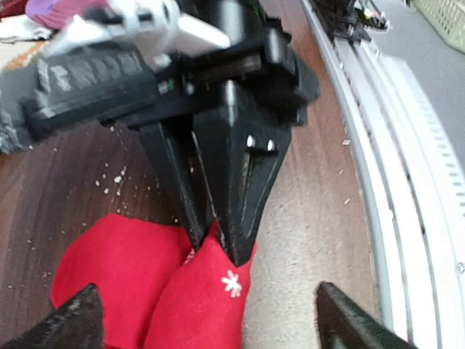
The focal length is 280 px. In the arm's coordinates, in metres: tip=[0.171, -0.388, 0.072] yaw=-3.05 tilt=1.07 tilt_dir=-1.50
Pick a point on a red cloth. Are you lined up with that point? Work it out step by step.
Red cloth: pixel (129, 257)
Going straight down, the gripper lands at: (208, 305)
Error right in the image ≈ -0.045 m
Error up in the image ≈ 0.029 m
Image right, in the arm's axes = (cos(yaw), sin(yaw)) = (cos(-3.05), sin(-3.05)) = (-0.996, -0.091)
Image up, in the arm's axes = (-sin(yaw), cos(yaw)) = (0.091, -0.996)
Move = error right × image right + error up × image up = -0.045 × (-0.996, -0.091) + 0.029 × (0.091, -0.996) = (0.047, -0.025) m
New position = tip + move = (0.171, -0.388) + (0.047, -0.025) = (0.218, -0.413) m
Length of the move = √(0.047² + (-0.025)²) = 0.053 m
Lined up (within 0.02 m)? 0.053 ≥ 0.02, so no
